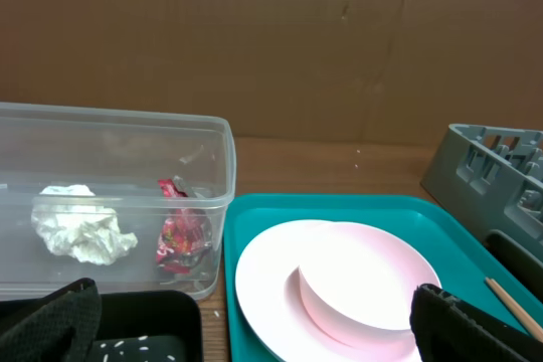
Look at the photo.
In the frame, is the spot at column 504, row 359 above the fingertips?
No.
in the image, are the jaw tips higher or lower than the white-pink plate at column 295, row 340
The jaw tips are higher in the image.
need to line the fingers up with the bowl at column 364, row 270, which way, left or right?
The bowl? right.
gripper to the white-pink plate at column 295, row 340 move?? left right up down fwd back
0.030 metres right, 0.152 metres down and 0.104 metres forward in the gripper frame.
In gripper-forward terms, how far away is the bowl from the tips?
Approx. 0.176 metres.
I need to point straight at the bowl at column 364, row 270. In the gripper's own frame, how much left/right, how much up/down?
To line the gripper up with the bowl at column 364, row 270 in its own frame, it should move 0.105 metres right and 0.145 metres down.
